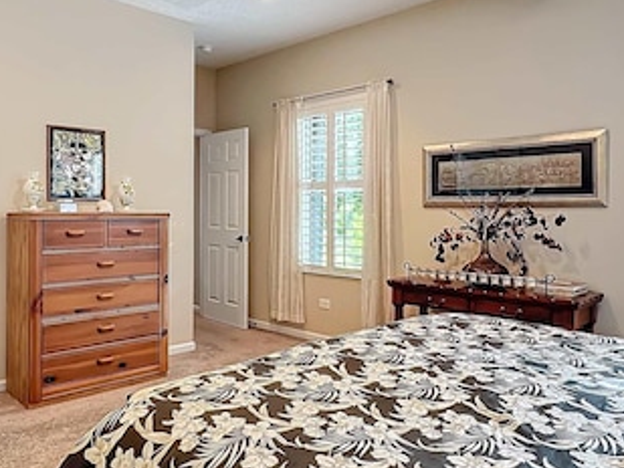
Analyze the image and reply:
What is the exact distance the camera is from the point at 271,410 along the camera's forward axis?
1.39m

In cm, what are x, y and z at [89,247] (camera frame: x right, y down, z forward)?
(-147, 8, 345)

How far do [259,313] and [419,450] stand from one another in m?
4.44

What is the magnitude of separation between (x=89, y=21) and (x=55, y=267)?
1.85m

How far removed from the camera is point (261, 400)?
4.77ft

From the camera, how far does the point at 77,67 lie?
3.77m

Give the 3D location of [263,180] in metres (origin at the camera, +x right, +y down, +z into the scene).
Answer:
(-0.52, -0.57, 5.50)

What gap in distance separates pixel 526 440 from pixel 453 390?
0.32 meters

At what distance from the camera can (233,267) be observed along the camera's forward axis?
18.7ft

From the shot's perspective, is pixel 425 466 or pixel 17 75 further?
pixel 17 75

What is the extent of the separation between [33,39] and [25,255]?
1.50 meters

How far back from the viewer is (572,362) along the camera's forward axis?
192cm

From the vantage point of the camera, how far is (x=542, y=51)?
3.60 meters

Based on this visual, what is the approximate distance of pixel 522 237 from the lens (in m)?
3.75

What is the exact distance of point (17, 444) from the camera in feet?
8.94

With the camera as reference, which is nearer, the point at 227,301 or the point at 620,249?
the point at 620,249

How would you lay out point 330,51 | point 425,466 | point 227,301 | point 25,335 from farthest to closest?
point 227,301, point 330,51, point 25,335, point 425,466

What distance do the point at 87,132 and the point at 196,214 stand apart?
94.0 inches

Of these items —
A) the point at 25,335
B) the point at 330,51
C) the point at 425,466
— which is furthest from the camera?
the point at 330,51

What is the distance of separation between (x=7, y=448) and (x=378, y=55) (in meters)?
3.79

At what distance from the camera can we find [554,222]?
142 inches

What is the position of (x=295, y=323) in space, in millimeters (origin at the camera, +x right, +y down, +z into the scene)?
(-177, 840, 5178)
